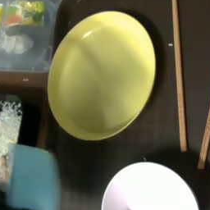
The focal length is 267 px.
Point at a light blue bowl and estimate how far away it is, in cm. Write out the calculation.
Pixel: (33, 192)
Edges: (6, 194), (60, 194)
Apparent span = 60 − 6 = 54 px
Real span ≈ 5.4 cm
Distance from the camera = focal length × real span ÷ apparent span = 267 × 5.4 ÷ 54 = 26.7 cm
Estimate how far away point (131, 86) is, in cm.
36.6
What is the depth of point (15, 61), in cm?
47.9
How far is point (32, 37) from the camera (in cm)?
45.6
